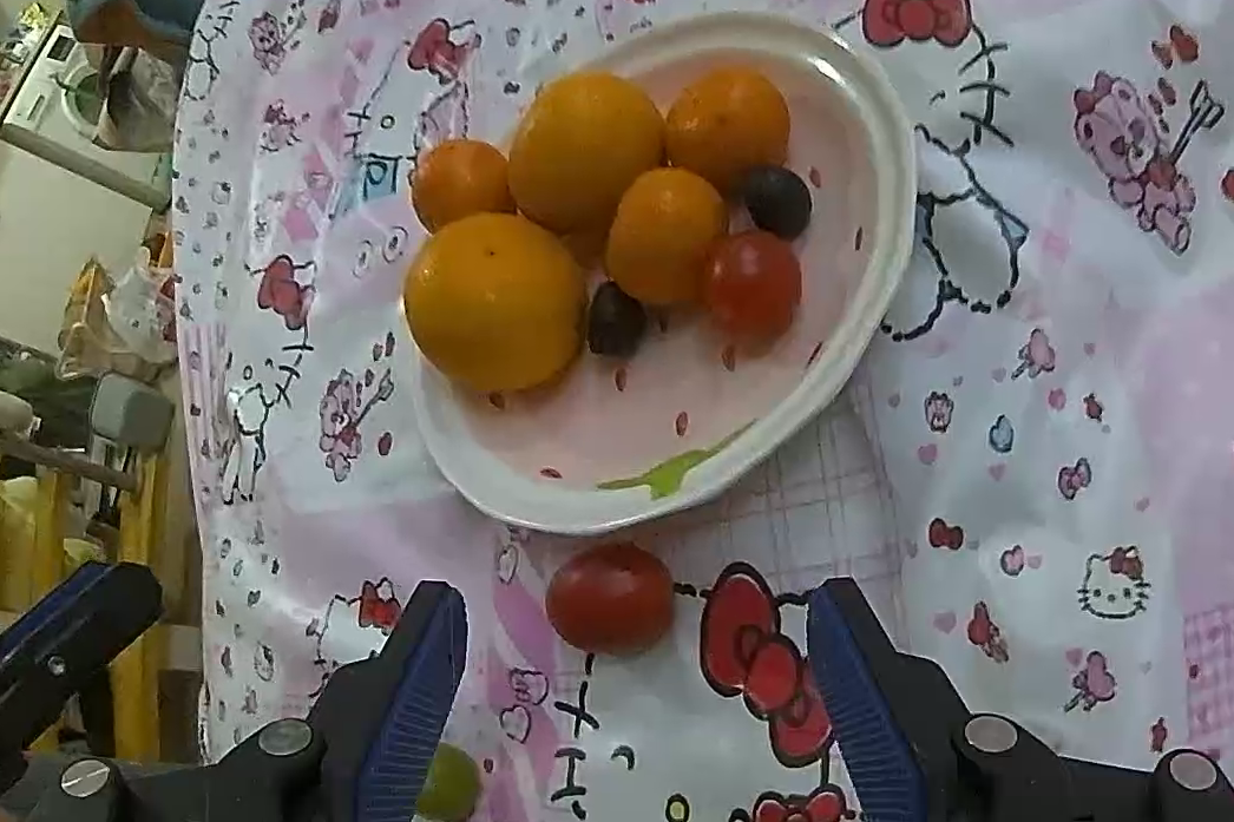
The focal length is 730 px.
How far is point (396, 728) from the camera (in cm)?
8.4
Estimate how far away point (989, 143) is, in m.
0.181
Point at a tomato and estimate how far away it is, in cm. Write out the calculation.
Location: (606, 603)
Opposite edges: (545, 599), (674, 599)
Span in pixels = 674 - 545 = 129 px
Actual span: about 3.7 cm
Distance = focal length * actual span / span in pixels = 730 * 3.7 / 129 = 20.9 cm
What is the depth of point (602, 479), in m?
0.221
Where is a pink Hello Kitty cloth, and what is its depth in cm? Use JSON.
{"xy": [1216, 438], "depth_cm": 13.1}
